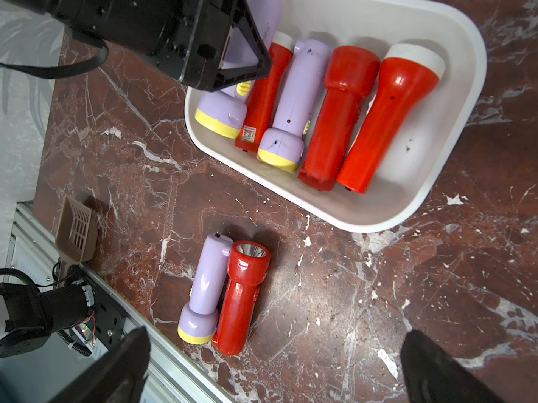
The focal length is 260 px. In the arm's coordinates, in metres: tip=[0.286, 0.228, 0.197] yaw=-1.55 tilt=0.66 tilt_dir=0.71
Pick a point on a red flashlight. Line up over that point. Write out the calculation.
Red flashlight: at (353, 67)
Spot straight below the gripper: (355, 252)
Offset right in the picture: about 0.006 m
Offset up in the picture: about 0.157 m
Picture right, in the arm's axes = (cos(yaw), sin(yaw)) = (cos(-1.55), sin(-1.55)) = (0.021, -1.000)
Picture up, in the arm's axes = (-sin(yaw), cos(yaw)) = (1.000, 0.021)
Move = offset right * picture right + offset up * picture up = 0.006 * (0.021, -1.000) + 0.157 * (1.000, 0.021) = (0.157, -0.003) m
Goal = tip + move = (0.286, 0.228) + (0.157, -0.003) = (0.443, 0.225) m
Distance to move = sqrt(0.157^2 + (-0.003)^2) = 0.157 m
Lined up before the move (within 0.02 m)? 0.157 >= 0.02, so no
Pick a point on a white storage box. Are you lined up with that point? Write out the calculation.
White storage box: at (343, 16)
Spot straight below the gripper: (355, 252)
Offset right in the picture: about -0.003 m
Offset up in the picture: about 0.205 m
Picture right, in the arm's axes = (cos(yaw), sin(yaw)) = (cos(-1.55), sin(-1.55)) = (0.021, -1.000)
Picture up, in the arm's axes = (-sin(yaw), cos(yaw)) = (1.000, 0.021)
Move = offset right * picture right + offset up * picture up = -0.003 * (0.021, -1.000) + 0.205 * (1.000, 0.021) = (0.205, 0.007) m
Goal = tip + move = (0.286, 0.228) + (0.205, 0.007) = (0.491, 0.235) m
Distance to move = sqrt(0.205^2 + 0.007^2) = 0.205 m
Lined up (within 0.02 m)? 0.205 >= 0.02, so no
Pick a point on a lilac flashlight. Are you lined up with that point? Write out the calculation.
Lilac flashlight: at (199, 314)
Spot straight below the gripper: (355, 252)
Offset right in the picture: about -0.174 m
Offset up in the picture: about -0.079 m
Picture right, in the arm's axes = (cos(yaw), sin(yaw)) = (cos(-1.55), sin(-1.55)) = (0.021, -1.000)
Picture up, in the arm's axes = (-sin(yaw), cos(yaw)) = (1.000, 0.021)
Move = offset right * picture right + offset up * picture up = -0.174 * (0.021, -1.000) + (-0.079) * (1.000, 0.021) = (-0.083, 0.172) m
Goal = tip + move = (0.286, 0.228) + (-0.083, 0.172) = (0.203, 0.400) m
Distance to move = sqrt((-0.083)^2 + 0.172^2) = 0.191 m
Lined up (within 0.02 m)? 0.191 >= 0.02, so no
